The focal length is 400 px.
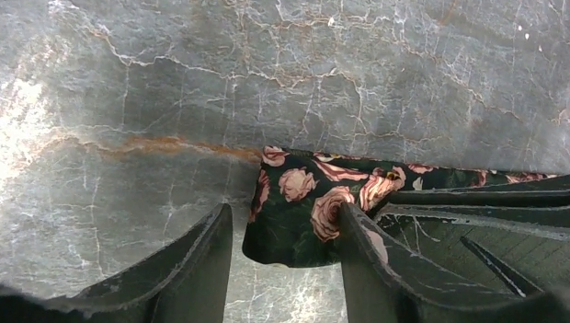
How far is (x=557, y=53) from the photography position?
225 millimetres

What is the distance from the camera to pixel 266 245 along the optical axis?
0.475 feet

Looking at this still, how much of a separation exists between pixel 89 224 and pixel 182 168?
3.8 centimetres

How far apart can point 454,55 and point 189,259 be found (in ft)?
0.544

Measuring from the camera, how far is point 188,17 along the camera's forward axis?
0.143 meters

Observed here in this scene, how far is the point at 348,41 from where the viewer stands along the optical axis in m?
0.170

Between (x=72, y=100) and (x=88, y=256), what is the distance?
5.6cm

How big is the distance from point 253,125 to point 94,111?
0.058m

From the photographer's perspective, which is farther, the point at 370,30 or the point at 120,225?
the point at 370,30

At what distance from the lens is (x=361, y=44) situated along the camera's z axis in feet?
0.567

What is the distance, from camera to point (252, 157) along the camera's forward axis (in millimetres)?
162

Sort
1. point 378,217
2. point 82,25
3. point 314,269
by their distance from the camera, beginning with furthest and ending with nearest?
point 314,269 → point 378,217 → point 82,25

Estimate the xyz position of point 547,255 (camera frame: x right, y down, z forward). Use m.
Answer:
(0.087, 0.031, 0.130)

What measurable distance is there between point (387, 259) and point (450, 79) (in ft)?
0.449

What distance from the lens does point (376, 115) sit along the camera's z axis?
0.599 feet

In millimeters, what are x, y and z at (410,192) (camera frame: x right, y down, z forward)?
(54, 13, 170)

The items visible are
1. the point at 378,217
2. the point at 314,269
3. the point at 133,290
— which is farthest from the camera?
the point at 314,269

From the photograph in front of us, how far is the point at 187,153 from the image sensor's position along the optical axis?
0.151m

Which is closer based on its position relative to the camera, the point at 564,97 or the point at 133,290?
the point at 133,290

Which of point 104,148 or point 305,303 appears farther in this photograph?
point 305,303

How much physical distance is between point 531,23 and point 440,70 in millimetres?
68

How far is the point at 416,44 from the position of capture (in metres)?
0.184

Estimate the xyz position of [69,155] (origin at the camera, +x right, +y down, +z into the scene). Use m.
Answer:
(-0.074, -0.002, 0.136)
